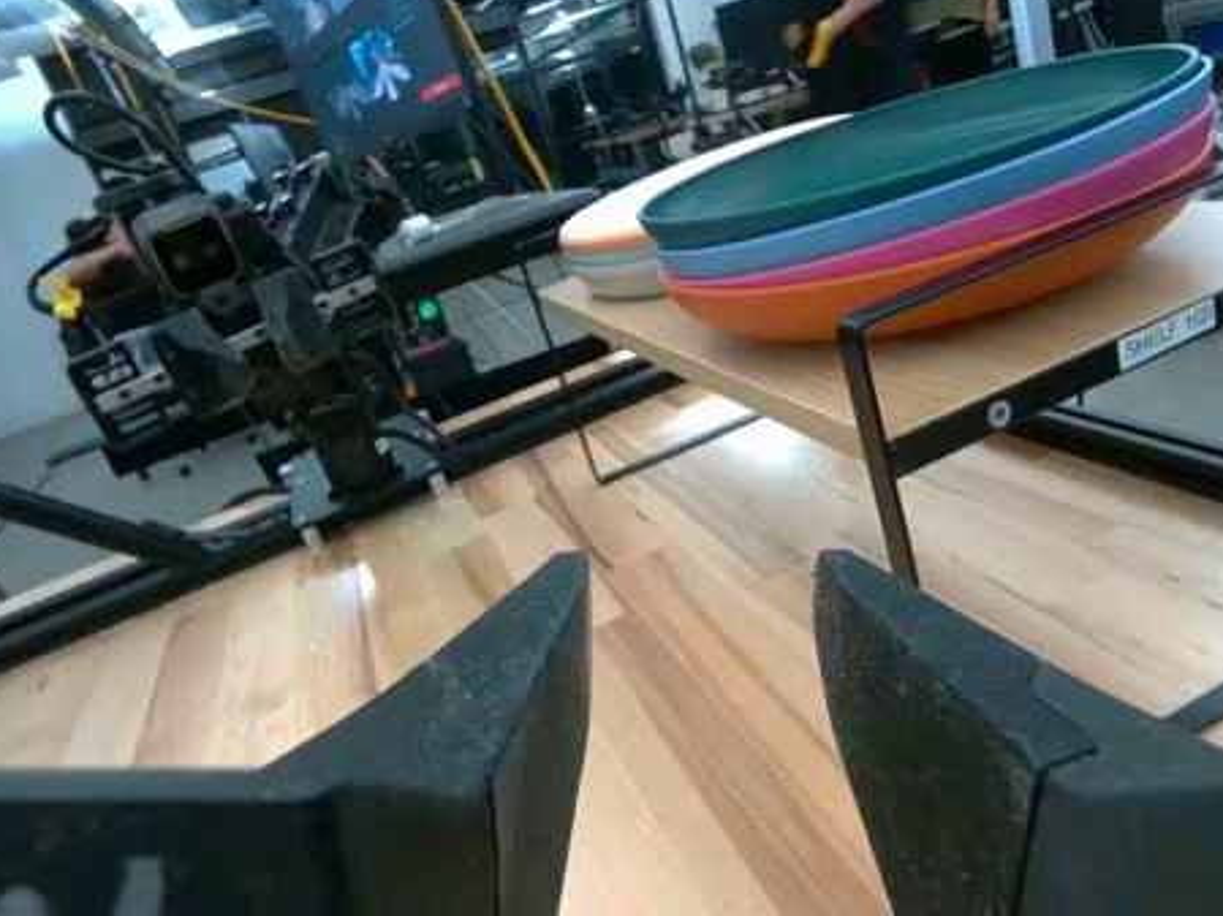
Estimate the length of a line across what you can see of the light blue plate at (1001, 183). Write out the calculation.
Physical size ≈ 16.8 cm
Edges: (680, 278), (1208, 94)
Apparent size = sqrt((1208 - 680)^2 + (278 - 94)^2) = 559 px
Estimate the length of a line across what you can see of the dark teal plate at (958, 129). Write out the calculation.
Physical size ≈ 18.9 cm
Edges: (648, 233), (1195, 50)
Apparent size = sqrt((1195 - 648)^2 + (233 - 50)^2) = 577 px
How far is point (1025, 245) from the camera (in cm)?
24.8
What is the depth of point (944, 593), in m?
0.41
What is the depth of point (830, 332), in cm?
28.2
